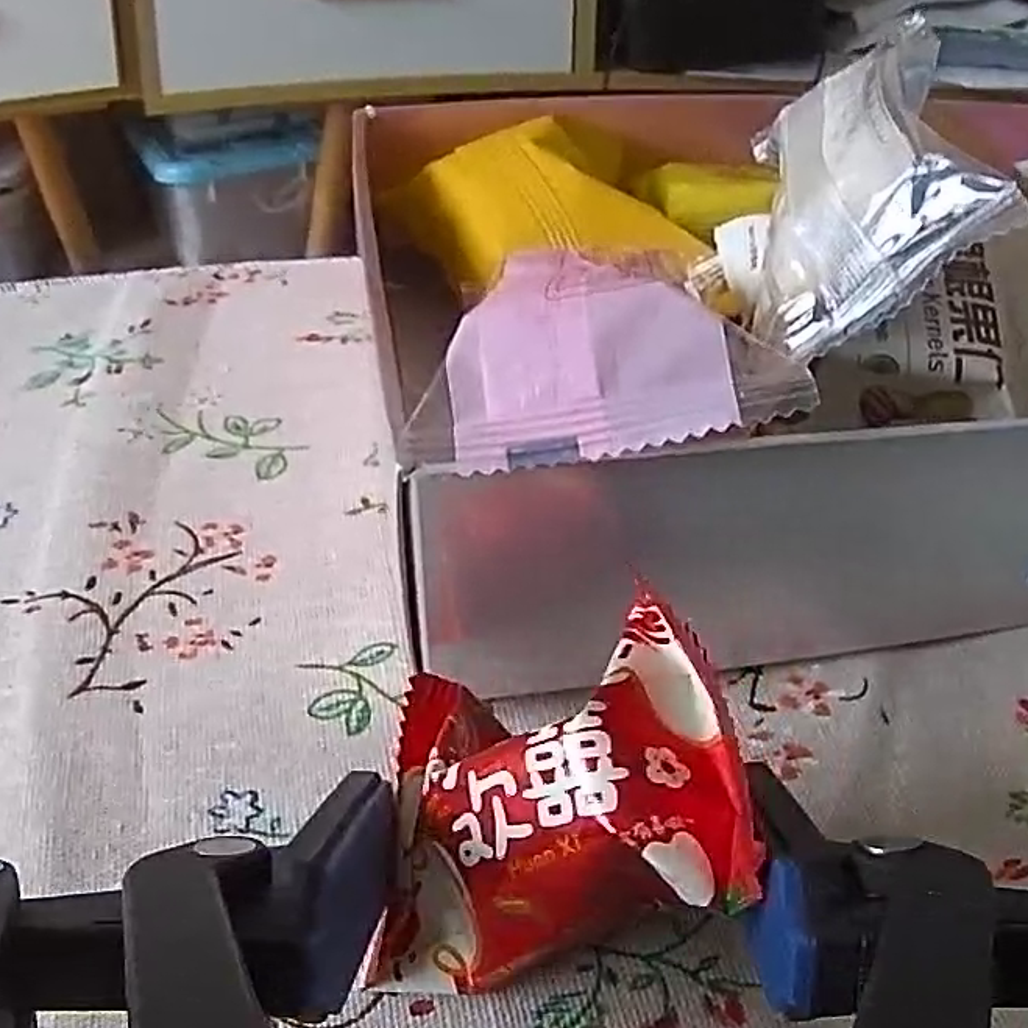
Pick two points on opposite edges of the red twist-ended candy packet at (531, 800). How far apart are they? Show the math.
Actual size: about 3.9 cm
Endpoints: (417, 838), (735, 733)
Apparent size = sqrt((735 - 417)^2 + (838 - 733)^2) = 335 px
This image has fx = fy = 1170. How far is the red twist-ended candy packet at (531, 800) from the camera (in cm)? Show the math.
Distance = focal length * actual size / apparent size = 1170 * 3.9 / 335 = 13.6 cm
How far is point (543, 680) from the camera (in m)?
0.189
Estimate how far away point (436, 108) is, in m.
0.317
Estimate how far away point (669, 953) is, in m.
0.155
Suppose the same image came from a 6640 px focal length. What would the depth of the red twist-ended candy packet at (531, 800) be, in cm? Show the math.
Distance = focal length * actual size / apparent size = 6640 * 3.9 / 335 = 77.3 cm
